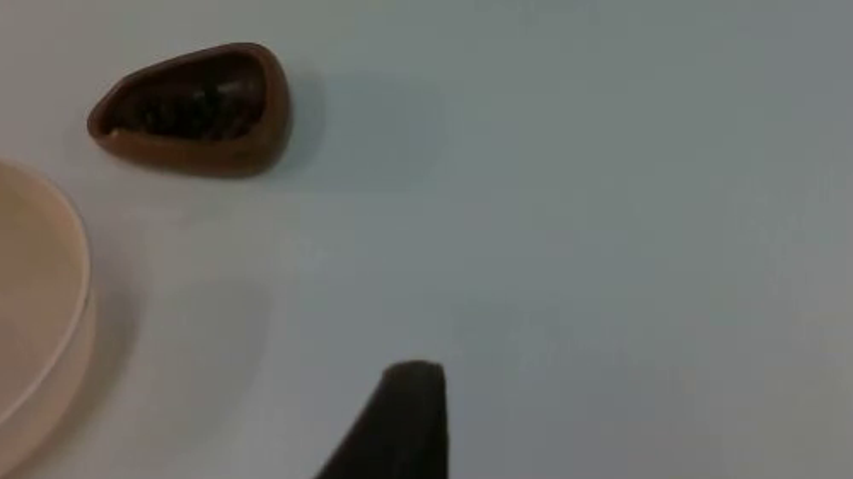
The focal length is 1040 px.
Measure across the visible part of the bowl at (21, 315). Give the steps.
Actual size ≈ 11.4 cm
Endpoints: (21, 167), (21, 462)
Size in the image = 462 - 167 = 295 px
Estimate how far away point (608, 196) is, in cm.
48.1
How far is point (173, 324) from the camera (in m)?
0.447
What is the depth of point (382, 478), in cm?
8.9
